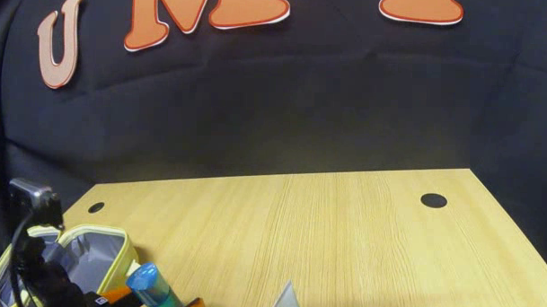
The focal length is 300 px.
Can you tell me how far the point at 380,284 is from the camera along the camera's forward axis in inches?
13.01

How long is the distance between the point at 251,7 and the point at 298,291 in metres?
0.542

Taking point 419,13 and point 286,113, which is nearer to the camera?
point 419,13

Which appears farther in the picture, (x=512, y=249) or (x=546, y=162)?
(x=546, y=162)

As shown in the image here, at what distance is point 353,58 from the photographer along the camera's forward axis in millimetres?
516

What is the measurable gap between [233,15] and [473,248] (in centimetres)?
63.1

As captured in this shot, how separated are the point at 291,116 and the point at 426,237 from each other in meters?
0.382

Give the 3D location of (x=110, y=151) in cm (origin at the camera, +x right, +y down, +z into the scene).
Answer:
(-47.7, -2.7, 73.5)

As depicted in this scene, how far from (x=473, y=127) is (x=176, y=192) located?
74.3cm

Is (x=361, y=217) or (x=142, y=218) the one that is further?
(x=142, y=218)

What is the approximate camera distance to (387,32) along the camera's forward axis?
473mm

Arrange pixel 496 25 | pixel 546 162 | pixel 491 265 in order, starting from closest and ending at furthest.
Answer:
1. pixel 491 265
2. pixel 496 25
3. pixel 546 162

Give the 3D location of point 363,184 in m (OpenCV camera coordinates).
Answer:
(0.195, 0.076, 0.606)

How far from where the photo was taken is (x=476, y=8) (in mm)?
399

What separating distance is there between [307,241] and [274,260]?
69mm

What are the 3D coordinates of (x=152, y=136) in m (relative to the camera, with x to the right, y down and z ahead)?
(-0.312, -0.056, 0.691)

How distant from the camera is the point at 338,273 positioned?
36.8 cm

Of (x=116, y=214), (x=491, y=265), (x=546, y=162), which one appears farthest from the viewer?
(x=116, y=214)

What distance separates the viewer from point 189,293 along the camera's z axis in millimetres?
375

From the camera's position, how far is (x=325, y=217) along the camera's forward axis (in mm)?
509

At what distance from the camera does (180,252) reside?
47.5cm

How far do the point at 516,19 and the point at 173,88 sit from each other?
74.3 cm

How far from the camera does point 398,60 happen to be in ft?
1.644
